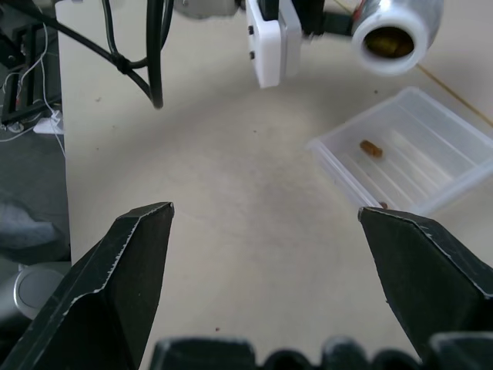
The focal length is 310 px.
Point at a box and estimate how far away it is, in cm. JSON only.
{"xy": [431, 151], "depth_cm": 26.8}
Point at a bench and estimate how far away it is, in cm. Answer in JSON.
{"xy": [231, 223], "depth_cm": 26.9}
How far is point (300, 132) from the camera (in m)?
0.310
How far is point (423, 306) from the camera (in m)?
0.071
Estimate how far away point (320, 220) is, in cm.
25.8
